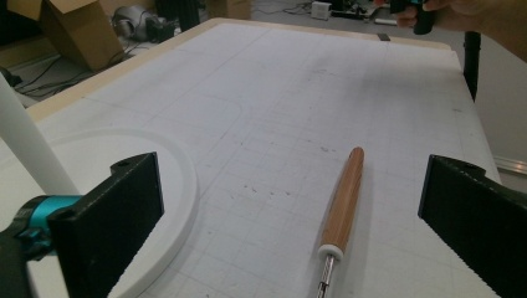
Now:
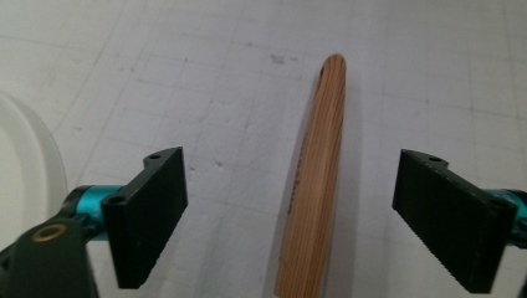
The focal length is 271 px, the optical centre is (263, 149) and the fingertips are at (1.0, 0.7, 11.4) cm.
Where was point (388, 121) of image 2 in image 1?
[389, 186]
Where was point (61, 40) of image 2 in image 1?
[204, 125]
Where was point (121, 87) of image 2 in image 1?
[234, 150]
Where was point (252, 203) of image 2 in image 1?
[306, 213]
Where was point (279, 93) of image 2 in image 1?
[324, 165]
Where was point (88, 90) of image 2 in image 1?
[216, 149]
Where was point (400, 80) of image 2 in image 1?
[397, 167]
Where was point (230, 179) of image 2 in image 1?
[294, 201]
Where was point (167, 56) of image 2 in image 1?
[261, 140]
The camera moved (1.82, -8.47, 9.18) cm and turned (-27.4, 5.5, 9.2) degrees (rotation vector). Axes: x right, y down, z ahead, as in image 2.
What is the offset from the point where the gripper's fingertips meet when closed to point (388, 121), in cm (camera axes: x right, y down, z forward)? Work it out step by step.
Match in image 1: (389, 186)
Lens distortion: small
Without the rotation = (389, 186) rotated by (27.4, -5.5, -9.2) degrees = (359, 34)
Disparity in y = 34 - 121 = -87 px
Pixels from centre = 34 - 149 = -115 px
Depth = (focal length · move down - pixels from centre · move ahead) / disparity = (271 · (-8.47) - (-115) · 9.18) / (-87) = (-2295.37 - (-1055.7)) / (-87) = -1239.67 / (-87) = 14.2 cm
Right of the camera = (x - centre x) · depth / focal length = (388 - 263) · 14.2 / 271 = 6.5 cm
Down from the camera = (y - centre y) · depth / focal length = (121 - 149) · 14.2 / 271 = -1.5 cm
Offset = (right, down, depth) - fingertips = (6.5, -1.5, 14.2) - (1.0, 0.7, 11.4) = (5.5, -2.2, 2.8) cm
Between the fingers? no
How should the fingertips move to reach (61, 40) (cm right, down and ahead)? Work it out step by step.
Match in image 1: (204, 125)
Lens distortion: small
Without the rotation = (204, 125) rotated by (27.4, -5.5, -9.2) degrees = (147, -11)
Disparity in x = 147 - 61 = 86 px
Pixels from centre = 147 - 263 = -116 px
Depth = (focal length · move right - pixels from centre · move ahead) / disparity = (271 · 1.82 - (-116) · 9.18) / 86 = (493.22 - (-1064.88)) / 86 = 1558.1 / 86 = 18.1 cm
Right of the camera ≈ -13.7 cm
Down from the camera ≈ -7.3 cm
Offset = (right, down, depth) - fingertips = (-13.7, -7.3, 18.1) - (1.0, 0.7, 11.4) = (-14.7, -8.0, 6.7) cm
Between the fingers? no
